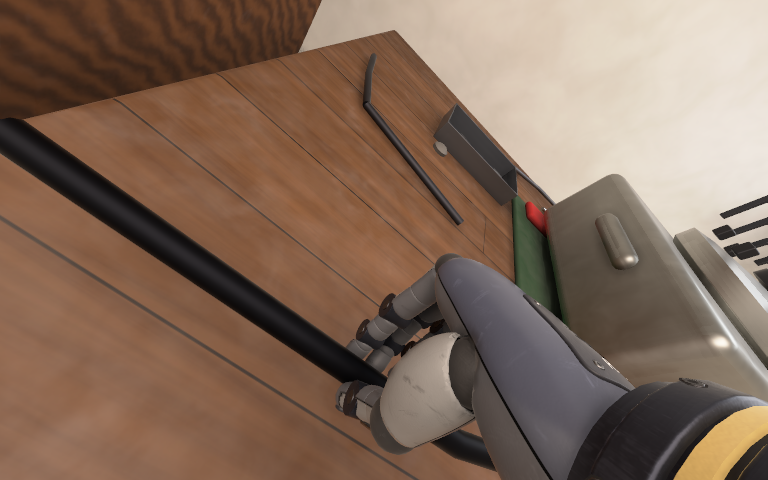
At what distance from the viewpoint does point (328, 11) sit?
6.198 feet

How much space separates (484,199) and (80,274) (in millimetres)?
697

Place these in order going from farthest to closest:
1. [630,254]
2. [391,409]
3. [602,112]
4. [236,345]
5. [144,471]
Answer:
[602,112], [630,254], [236,345], [144,471], [391,409]

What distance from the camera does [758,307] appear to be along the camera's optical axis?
44.3cm

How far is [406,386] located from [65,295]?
0.23 meters

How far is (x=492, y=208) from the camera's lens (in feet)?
2.32

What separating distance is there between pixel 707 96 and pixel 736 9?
39.2cm

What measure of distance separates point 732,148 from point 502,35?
4.993 feet

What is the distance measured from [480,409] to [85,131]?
34.4 cm

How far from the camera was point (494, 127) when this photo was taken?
2010 millimetres

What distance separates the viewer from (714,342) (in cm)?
35.5

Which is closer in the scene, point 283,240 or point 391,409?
point 391,409

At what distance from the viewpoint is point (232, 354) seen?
223mm

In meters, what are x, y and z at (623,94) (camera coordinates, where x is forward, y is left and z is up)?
(1.684, -1.425, 0.866)

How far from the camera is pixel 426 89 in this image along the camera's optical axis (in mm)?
843

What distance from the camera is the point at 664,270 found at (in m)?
0.45

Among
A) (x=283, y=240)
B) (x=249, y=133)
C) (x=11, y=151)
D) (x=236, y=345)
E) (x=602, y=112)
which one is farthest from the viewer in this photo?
(x=602, y=112)

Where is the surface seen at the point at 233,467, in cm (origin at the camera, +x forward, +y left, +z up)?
(19.2, 10.2, -15.4)

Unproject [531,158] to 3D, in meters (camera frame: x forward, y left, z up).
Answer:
(2.060, -1.073, 0.593)

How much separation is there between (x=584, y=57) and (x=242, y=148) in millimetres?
2091

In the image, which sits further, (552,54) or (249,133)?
(552,54)

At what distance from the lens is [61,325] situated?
6.90 inches

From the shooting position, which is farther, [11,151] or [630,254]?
[630,254]
